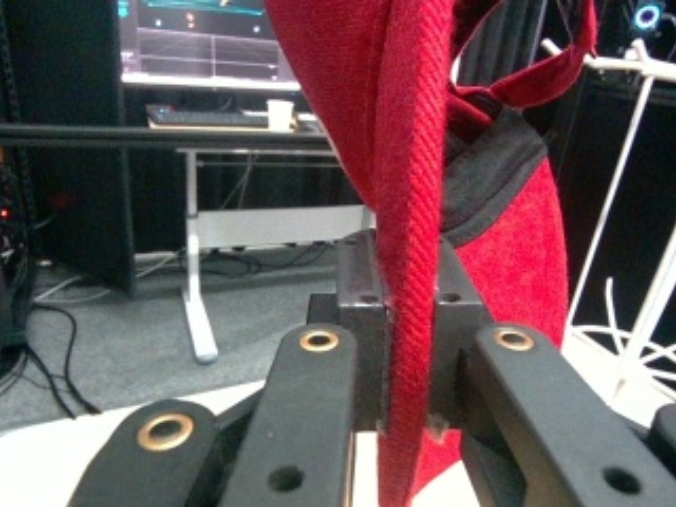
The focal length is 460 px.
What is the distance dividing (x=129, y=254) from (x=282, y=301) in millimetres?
643

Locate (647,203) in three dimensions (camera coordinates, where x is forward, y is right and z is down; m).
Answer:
(1.304, 0.897, -0.144)

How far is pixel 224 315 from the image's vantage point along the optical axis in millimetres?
1803

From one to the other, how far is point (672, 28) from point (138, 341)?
194.2 cm

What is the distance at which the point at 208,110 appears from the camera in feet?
5.068

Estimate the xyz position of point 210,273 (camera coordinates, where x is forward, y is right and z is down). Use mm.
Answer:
(2103, -583, 91)

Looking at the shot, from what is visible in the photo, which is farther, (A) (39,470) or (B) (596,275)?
(B) (596,275)

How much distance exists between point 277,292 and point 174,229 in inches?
22.03

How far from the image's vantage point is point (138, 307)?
179.3 cm

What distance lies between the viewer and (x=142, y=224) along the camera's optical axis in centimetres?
202.7

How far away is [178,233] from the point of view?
2111mm

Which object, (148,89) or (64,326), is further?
(64,326)

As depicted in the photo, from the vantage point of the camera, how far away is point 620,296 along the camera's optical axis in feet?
4.623

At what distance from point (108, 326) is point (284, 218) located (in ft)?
2.481

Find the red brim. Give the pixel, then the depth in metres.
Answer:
(396, 127), 0.083 metres

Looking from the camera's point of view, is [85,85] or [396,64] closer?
[396,64]

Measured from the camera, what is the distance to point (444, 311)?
0.081 meters

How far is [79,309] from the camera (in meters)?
1.739
